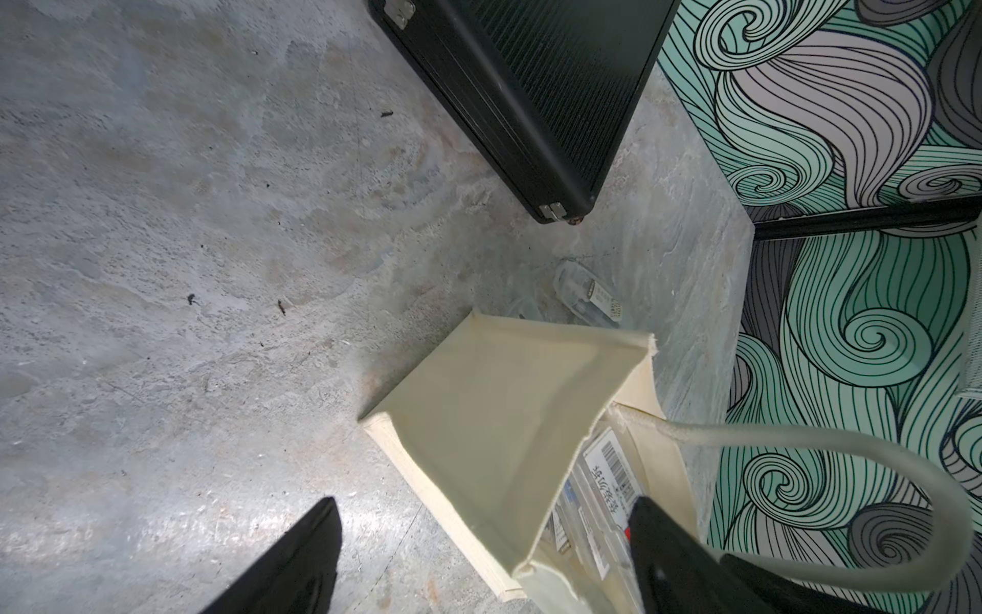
**How far in front of the tool tip does the canvas bag at (x=494, y=403) sit along the approach axis, ignoring sideways offset? (in inches) Round it.**
4 inches

**Is the black briefcase at (x=531, y=91) further left than the gripper is? Write 1 for yes and 0 for no.**
0

**My camera shows the black briefcase at (x=531, y=91); should I move up or down in this frame to point straight at it?**
up

